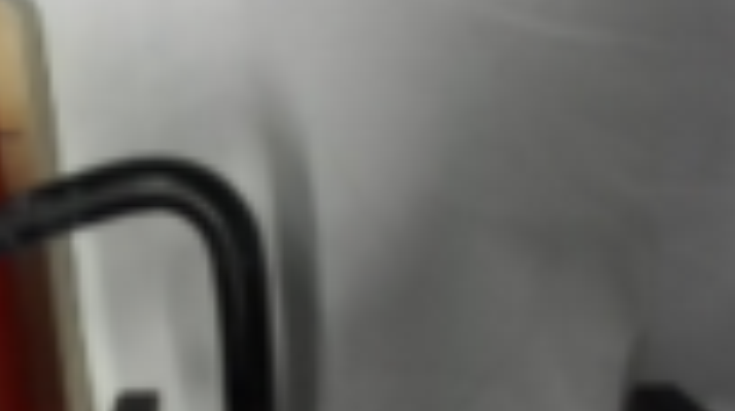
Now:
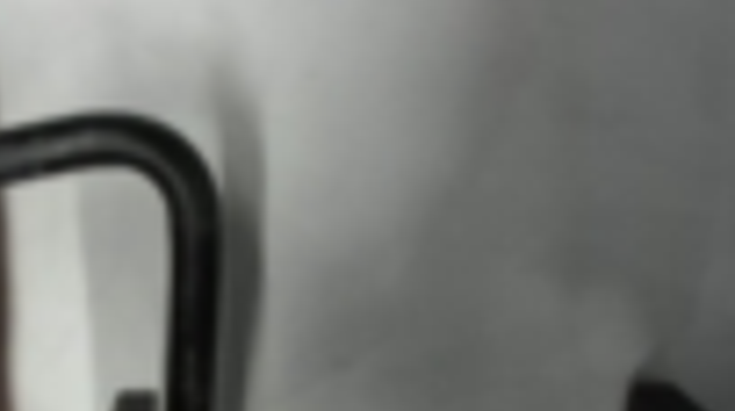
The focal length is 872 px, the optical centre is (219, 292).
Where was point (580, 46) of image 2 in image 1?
out of view
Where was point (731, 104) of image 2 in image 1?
out of view
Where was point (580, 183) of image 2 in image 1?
out of view
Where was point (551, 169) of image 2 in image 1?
out of view
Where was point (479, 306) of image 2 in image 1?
out of view
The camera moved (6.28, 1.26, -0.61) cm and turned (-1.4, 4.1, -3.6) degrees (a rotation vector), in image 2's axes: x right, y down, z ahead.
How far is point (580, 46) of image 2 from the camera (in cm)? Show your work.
Same point in image 1: out of view, so can't triangulate
Depth ≈ 13.3 cm
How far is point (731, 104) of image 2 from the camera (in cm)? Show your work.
Same point in image 1: out of view, so can't triangulate
Depth ≈ 13.0 cm
